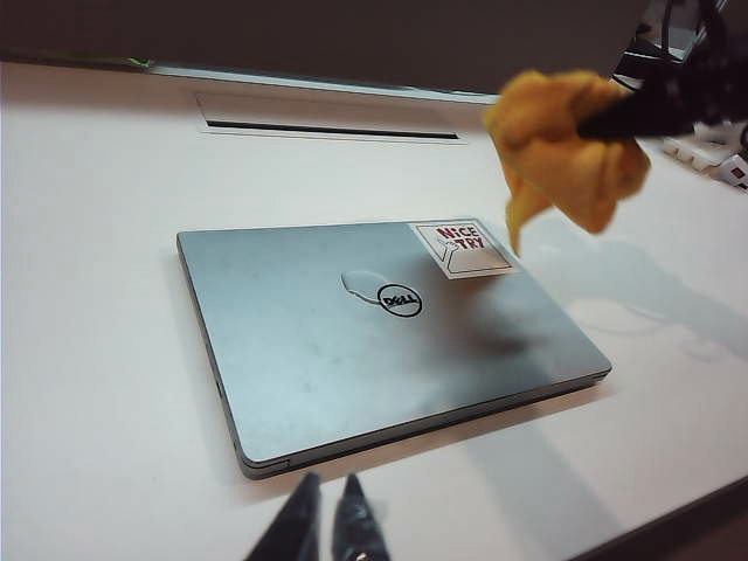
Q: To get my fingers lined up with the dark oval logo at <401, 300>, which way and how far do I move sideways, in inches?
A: 0.8 in right.
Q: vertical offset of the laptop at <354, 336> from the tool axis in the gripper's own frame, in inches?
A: 6.1 in down.
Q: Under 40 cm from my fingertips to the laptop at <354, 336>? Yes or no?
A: Yes.
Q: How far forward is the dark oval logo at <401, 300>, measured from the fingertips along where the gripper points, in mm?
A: 324 mm.
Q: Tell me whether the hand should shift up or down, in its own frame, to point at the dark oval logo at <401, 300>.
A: Down.
